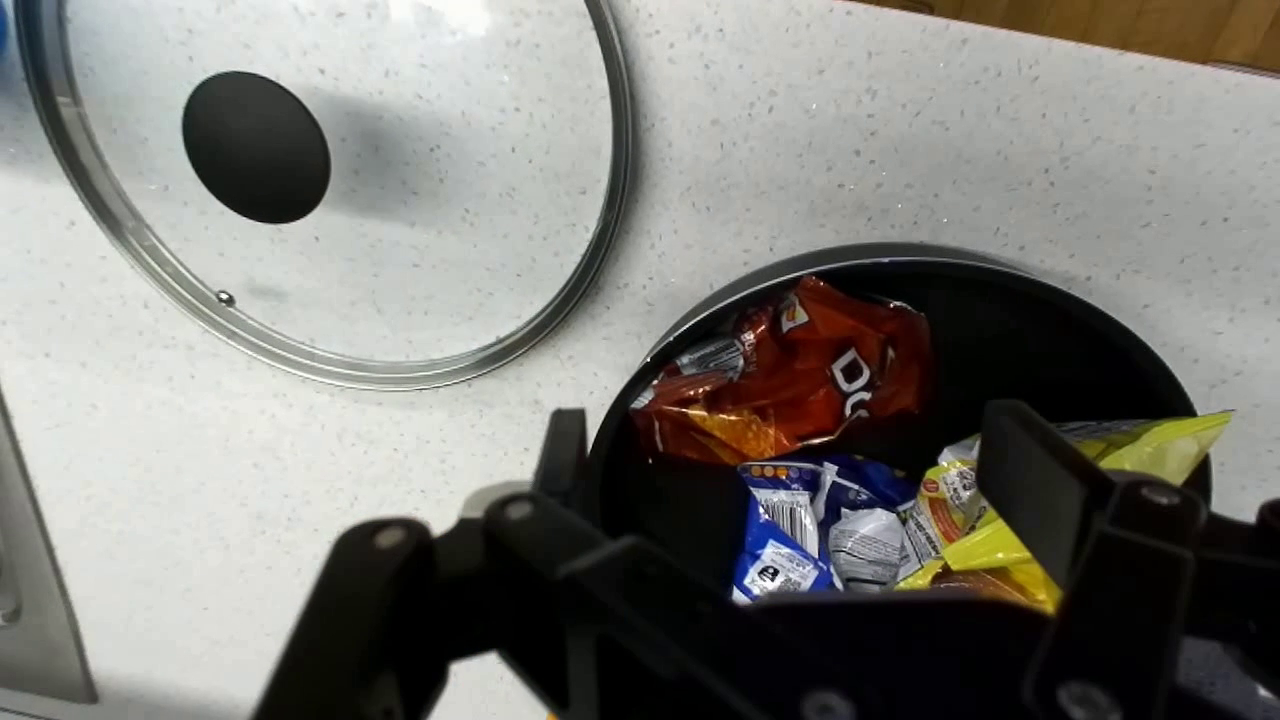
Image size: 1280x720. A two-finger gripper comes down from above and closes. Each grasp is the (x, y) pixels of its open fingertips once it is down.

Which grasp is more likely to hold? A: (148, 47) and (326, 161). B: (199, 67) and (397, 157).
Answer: B

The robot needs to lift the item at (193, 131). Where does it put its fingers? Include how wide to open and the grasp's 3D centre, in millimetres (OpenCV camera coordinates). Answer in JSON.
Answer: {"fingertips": [[241, 38], [344, 223]], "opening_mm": 80, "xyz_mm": [-148, -91, 307]}

